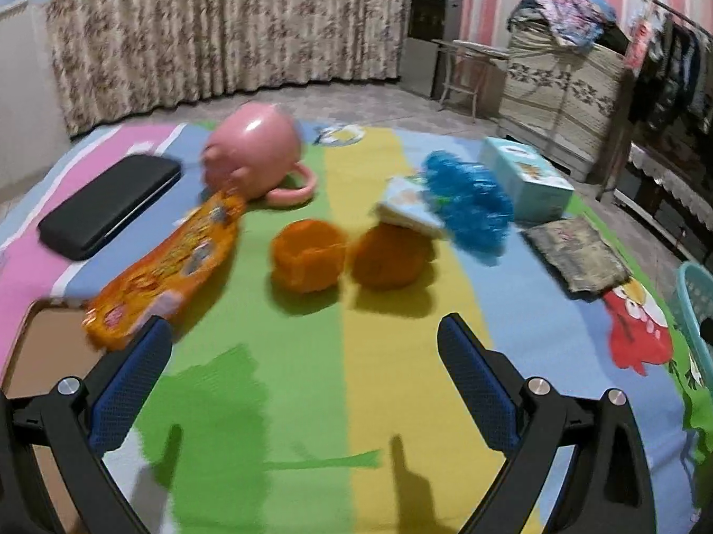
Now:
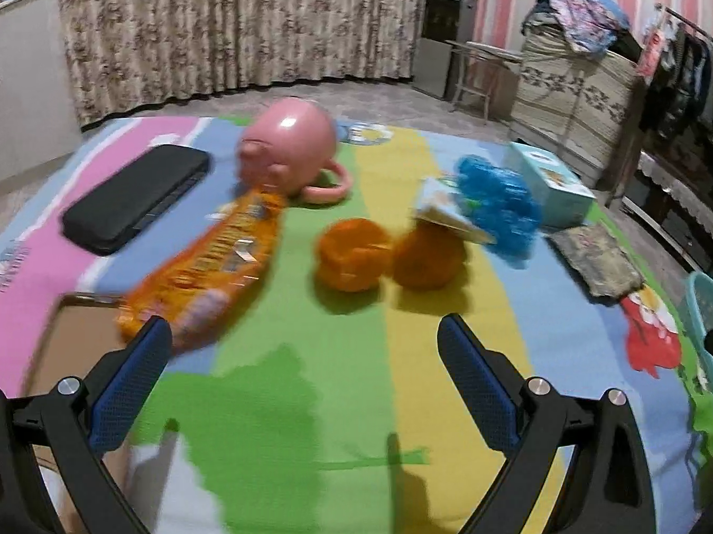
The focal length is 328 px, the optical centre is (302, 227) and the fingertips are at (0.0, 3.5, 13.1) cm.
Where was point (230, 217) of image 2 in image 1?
[192, 222]
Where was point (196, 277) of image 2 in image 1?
[157, 280]
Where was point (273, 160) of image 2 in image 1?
[236, 164]
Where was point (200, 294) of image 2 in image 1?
[159, 297]
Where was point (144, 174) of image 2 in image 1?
[116, 183]
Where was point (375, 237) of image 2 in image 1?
[331, 238]
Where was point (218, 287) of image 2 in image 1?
[176, 290]
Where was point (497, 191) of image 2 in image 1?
[465, 187]
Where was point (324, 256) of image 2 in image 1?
[277, 258]
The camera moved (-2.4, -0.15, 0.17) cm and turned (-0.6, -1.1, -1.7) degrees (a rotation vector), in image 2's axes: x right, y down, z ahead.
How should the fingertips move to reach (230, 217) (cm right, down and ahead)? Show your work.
Same point in image 1: (192, 222)
Lens distortion: too large to triangulate
Depth by eye ≈ 22.7 cm
Right of the camera = (x − centre x) × depth ÷ focal length = (230 − 302) × 22.7 ÷ 328 = -5.0 cm
Down from the camera = (y − centre y) × depth ÷ focal length = (217 − 227) × 22.7 ÷ 328 = -0.7 cm
Offset = (right, down, depth) − fingertips = (-5.0, -0.7, 22.7) − (0.0, 3.5, 13.1) = (-5.0, -4.2, 9.6) cm
Would the fingertips close on that exact spot? no
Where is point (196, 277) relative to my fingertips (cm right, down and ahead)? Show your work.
Same point in image 1: (157, 280)
Lens distortion: too large to triangulate
Depth by eye ≈ 18.3 cm
Right of the camera ≈ -6.2 cm
Down from the camera ≈ 2.9 cm
Offset = (right, down, depth) − fingertips = (-6.2, 2.9, 18.3) − (0.0, 3.5, 13.1) = (-6.2, -0.6, 5.2) cm
Would the fingertips close on that exact spot? no
